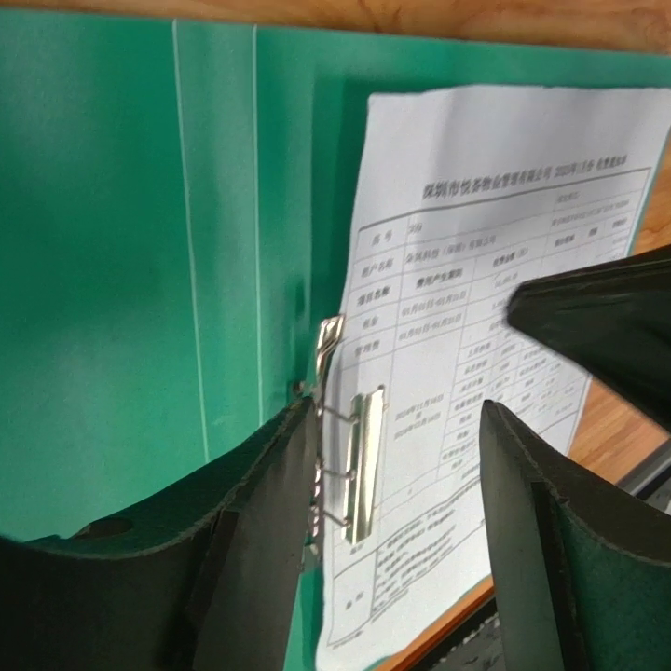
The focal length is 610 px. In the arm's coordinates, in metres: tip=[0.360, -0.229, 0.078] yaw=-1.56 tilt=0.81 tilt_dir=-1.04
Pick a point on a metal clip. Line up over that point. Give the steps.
Metal clip: pixel (362, 461)
Where the gripper would land: (257, 325)
Error right in the image: about 0.033 m
Error up in the image: about -0.068 m
Image right, in the arm's axes = (cos(yaw), sin(yaw)) = (cos(-1.56), sin(-1.56)) = (0.011, -1.000)
Image up, in the arm's axes = (-sin(yaw), cos(yaw)) = (1.000, 0.011)
Move = error right * image right + error up * image up = 0.033 * (0.011, -1.000) + (-0.068) * (1.000, 0.011) = (-0.068, -0.034) m
New position = tip + move = (0.360, -0.229) + (-0.068, -0.034) = (0.292, -0.263) m
Distance to move = sqrt((-0.068)^2 + (-0.034)^2) = 0.076 m
Lined up before moving (within 0.02 m)? 0.076 >= 0.02, so no
